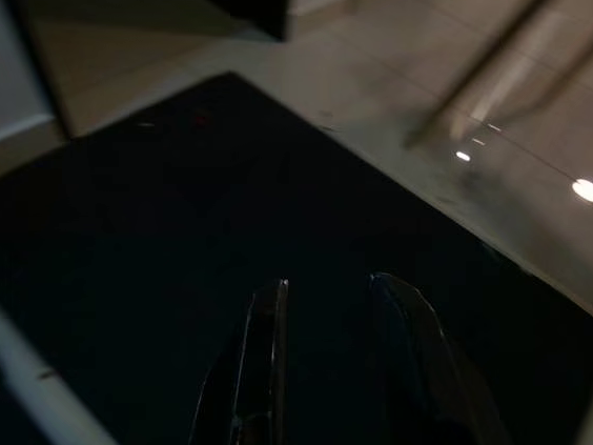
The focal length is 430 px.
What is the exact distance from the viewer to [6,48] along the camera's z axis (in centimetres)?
81.6

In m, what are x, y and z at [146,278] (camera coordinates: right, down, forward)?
(-0.283, 0.105, 0.802)

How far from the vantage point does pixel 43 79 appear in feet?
2.865

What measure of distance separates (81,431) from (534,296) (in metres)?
0.886

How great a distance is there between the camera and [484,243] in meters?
0.965

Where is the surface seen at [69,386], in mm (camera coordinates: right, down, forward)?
(-358, 260, 667)

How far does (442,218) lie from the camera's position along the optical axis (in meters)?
0.989

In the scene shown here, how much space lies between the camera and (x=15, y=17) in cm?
79.6

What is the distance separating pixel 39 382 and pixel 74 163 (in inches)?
18.41

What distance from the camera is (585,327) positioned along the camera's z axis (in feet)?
2.873

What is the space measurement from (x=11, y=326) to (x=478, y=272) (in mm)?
903

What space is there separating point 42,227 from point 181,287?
12.03 inches

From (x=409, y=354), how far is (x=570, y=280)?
3.489 feet

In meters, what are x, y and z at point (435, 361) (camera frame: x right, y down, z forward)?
(0.024, 0.024, 0.072)

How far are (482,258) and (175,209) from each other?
26.51 inches

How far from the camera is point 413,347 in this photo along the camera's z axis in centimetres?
7.4

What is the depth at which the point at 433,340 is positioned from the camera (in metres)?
0.076

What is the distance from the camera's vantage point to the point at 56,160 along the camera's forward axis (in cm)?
92.1
